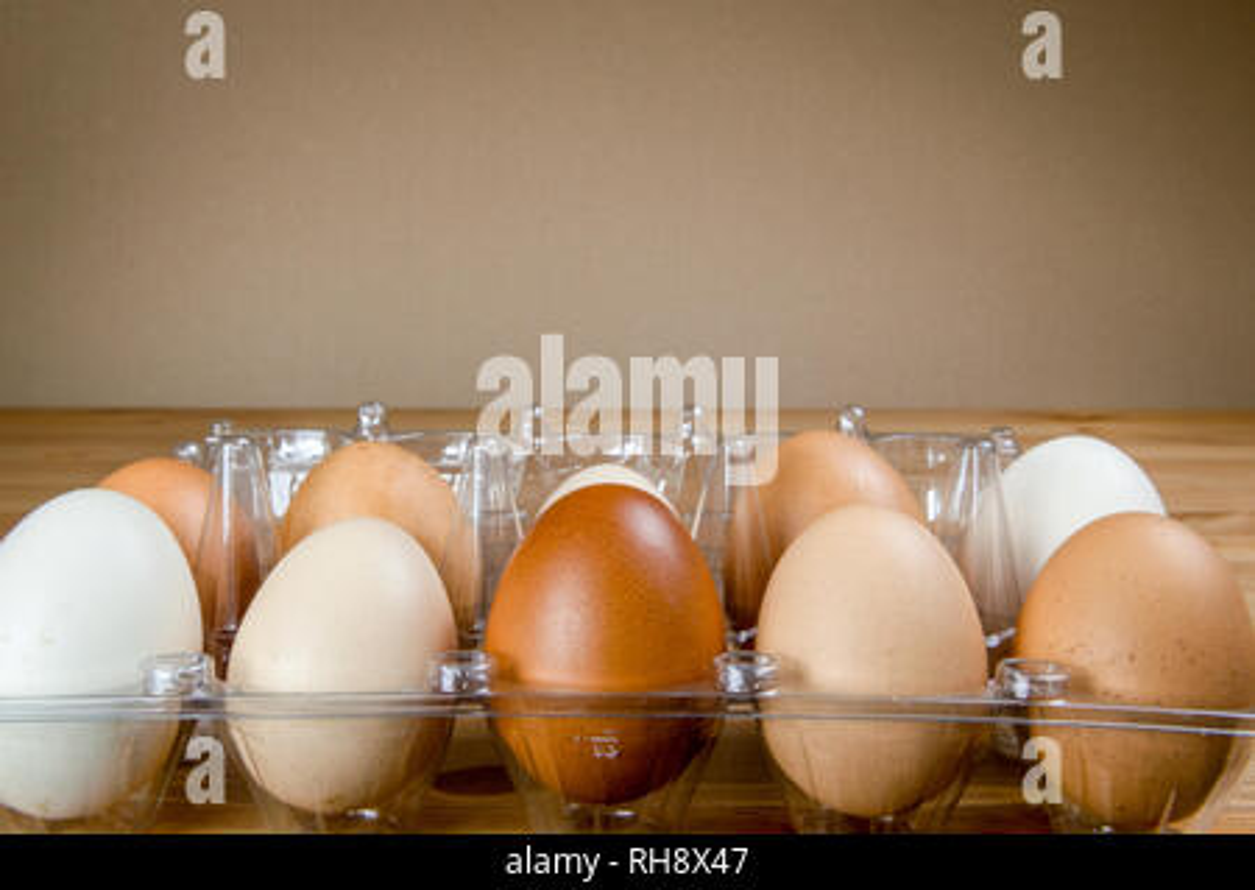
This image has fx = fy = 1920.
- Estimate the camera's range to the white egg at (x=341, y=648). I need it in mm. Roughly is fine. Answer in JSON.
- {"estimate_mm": 348}
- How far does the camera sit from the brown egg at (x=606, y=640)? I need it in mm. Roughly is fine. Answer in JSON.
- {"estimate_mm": 345}
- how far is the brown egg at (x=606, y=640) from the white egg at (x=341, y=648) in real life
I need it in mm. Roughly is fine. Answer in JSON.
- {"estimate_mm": 48}
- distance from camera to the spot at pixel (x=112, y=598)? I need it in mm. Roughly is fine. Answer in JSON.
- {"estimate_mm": 357}
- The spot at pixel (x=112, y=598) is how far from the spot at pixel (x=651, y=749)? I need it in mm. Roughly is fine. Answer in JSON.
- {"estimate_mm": 104}
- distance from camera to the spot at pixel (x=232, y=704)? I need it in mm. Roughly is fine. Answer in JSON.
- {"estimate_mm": 337}
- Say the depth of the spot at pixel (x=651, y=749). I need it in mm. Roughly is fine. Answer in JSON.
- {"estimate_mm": 342}
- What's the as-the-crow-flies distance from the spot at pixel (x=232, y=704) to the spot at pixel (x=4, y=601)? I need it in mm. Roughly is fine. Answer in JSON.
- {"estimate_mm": 51}
